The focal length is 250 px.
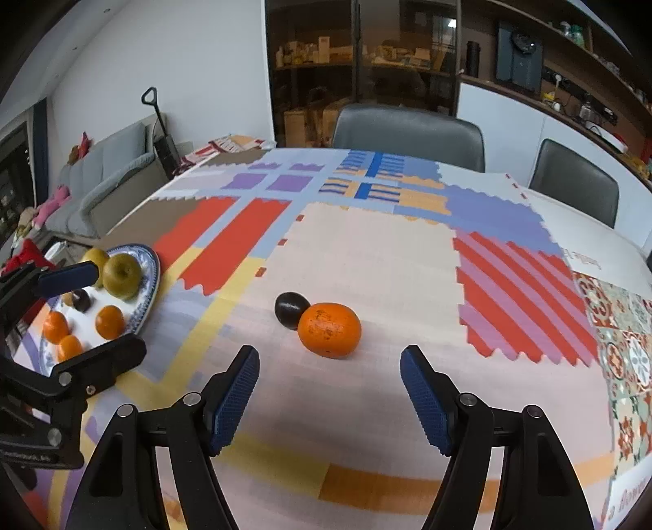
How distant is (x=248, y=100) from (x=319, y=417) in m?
1.71

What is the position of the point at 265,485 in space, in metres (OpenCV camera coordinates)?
(-0.038, 0.122, 0.110)

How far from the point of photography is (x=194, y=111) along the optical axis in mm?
1307

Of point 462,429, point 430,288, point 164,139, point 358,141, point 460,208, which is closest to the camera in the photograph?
point 462,429

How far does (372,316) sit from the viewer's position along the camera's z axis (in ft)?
0.65

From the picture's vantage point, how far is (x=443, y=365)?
16.4cm

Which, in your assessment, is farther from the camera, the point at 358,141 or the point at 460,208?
the point at 358,141

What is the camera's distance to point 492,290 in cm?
21.3

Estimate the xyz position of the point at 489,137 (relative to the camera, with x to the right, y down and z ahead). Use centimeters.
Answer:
(63.4, -57.2, 73.2)

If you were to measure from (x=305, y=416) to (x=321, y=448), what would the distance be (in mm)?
24

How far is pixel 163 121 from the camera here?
1347mm

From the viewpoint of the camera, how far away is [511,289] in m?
0.21

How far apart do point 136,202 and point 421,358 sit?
2.14 meters

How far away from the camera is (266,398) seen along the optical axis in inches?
5.98

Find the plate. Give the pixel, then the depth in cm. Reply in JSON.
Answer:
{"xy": [150, 272], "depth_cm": 22.3}

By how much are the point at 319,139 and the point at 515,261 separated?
1.20 meters

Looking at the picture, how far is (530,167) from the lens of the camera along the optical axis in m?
0.73

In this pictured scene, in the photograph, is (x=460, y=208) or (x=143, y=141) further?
(x=143, y=141)
